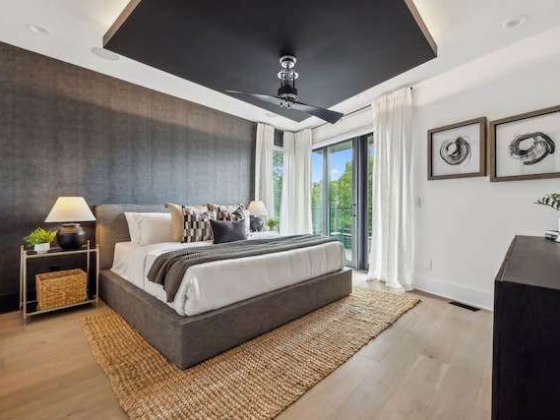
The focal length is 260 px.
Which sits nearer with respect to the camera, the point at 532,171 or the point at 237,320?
the point at 237,320

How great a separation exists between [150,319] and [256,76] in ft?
8.32

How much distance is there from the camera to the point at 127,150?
135 inches

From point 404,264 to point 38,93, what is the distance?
4.61 m

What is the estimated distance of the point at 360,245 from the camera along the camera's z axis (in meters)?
4.32

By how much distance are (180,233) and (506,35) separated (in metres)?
3.83

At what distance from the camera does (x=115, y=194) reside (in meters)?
3.36

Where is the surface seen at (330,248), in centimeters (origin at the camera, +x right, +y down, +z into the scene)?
(56, 43, 285)

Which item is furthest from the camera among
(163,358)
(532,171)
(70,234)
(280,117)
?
(280,117)

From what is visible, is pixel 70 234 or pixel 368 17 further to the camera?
pixel 70 234

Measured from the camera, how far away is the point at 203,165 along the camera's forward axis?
4.16 m

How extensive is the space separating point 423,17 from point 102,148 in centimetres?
363

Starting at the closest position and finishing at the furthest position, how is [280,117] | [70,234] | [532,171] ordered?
[532,171]
[70,234]
[280,117]

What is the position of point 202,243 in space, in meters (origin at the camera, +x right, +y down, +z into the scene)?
(-0.86, 0.37, 2.96)

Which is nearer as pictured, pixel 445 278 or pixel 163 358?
pixel 163 358

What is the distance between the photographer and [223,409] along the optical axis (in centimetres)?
138

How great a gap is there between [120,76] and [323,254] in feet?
10.7

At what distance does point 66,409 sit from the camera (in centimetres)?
143

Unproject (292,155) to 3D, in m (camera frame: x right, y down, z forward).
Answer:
(0.27, -1.09, 5.20)

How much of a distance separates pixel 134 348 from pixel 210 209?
1821mm

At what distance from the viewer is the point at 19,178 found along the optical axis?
278cm

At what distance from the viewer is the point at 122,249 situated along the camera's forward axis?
295 cm

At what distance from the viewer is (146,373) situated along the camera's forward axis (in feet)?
5.55
